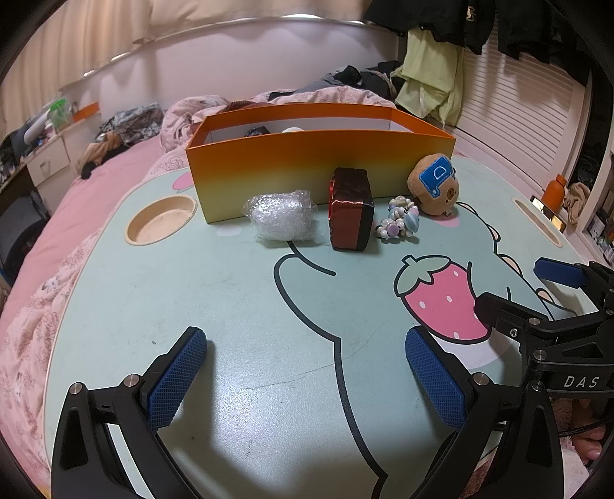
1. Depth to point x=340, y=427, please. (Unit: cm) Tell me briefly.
8.3 cm.
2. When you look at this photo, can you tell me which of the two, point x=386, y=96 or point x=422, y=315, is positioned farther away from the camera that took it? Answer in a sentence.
My answer is point x=386, y=96.
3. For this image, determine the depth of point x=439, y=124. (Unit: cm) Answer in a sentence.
I'd estimate 83.6 cm.
